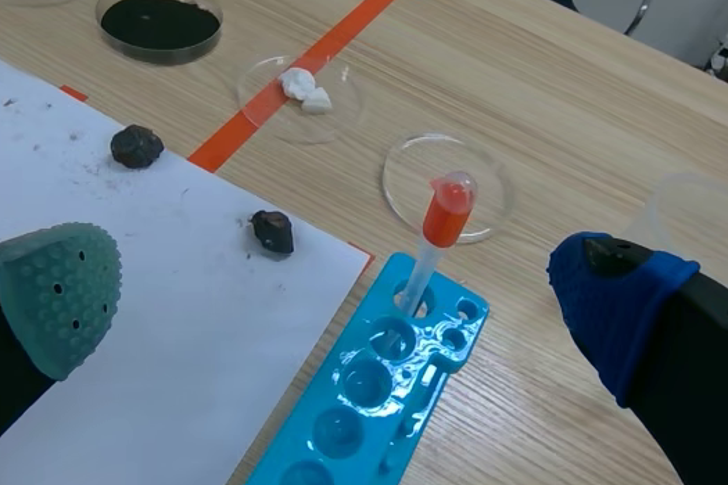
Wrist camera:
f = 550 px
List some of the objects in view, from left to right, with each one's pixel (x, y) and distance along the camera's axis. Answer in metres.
- black rock: [135, 146]; 0.319 m
- black rock: [273, 230]; 0.304 m
- clear petri dish: [290, 124]; 0.377 m
- white chunk: [297, 83]; 0.383 m
- white chunk: [318, 101]; 0.382 m
- clear petri dish: [409, 168]; 0.376 m
- tube with orange cap: [451, 205]; 0.159 m

